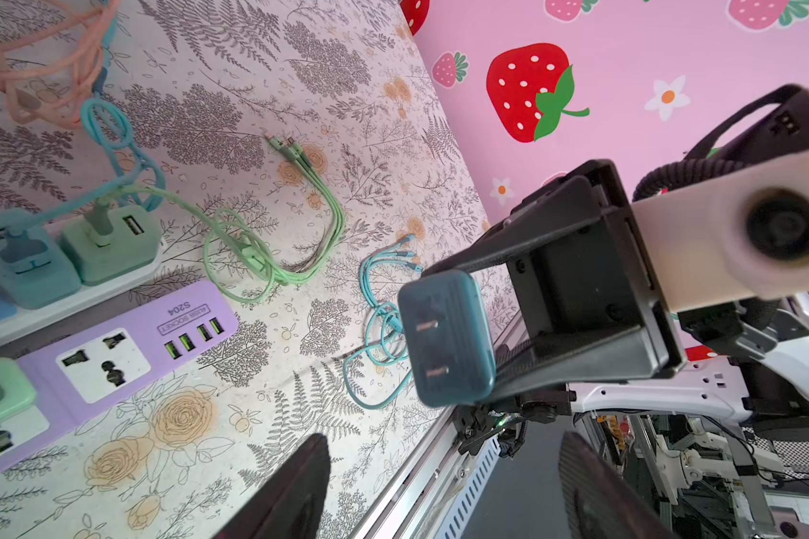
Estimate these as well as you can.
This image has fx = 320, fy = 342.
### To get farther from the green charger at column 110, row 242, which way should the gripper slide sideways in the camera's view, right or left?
right

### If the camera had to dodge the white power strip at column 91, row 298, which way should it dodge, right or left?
right

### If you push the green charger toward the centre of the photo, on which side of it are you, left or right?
left

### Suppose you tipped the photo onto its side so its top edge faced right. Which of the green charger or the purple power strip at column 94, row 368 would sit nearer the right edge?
the green charger

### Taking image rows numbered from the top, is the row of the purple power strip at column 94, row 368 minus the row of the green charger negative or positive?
positive

